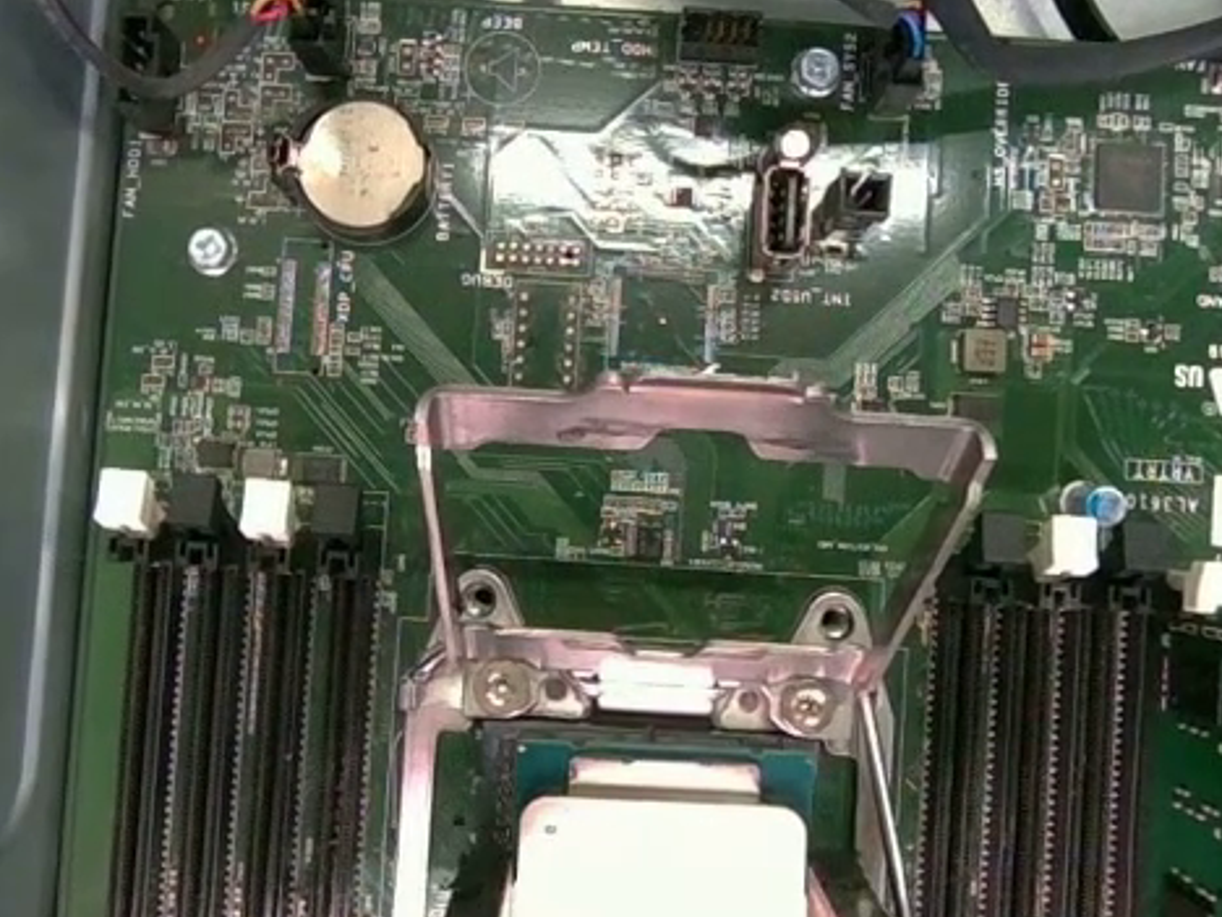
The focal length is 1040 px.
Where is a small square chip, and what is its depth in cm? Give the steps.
Location: (1131, 168)
Endpoints: (1096, 175), (1166, 180)
Size in the image = √((1166 - 1096)² + (180 - 175)²) = 70 px
Real size ≈ 1.2 cm
Depth = focal length · real size / size in the image = 1040 · 1.2 / 70 = 17.8 cm
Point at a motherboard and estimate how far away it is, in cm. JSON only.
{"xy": [1150, 291], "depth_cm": 16.6}
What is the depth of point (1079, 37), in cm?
17.4
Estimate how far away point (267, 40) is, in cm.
16.6
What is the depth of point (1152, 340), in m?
0.17
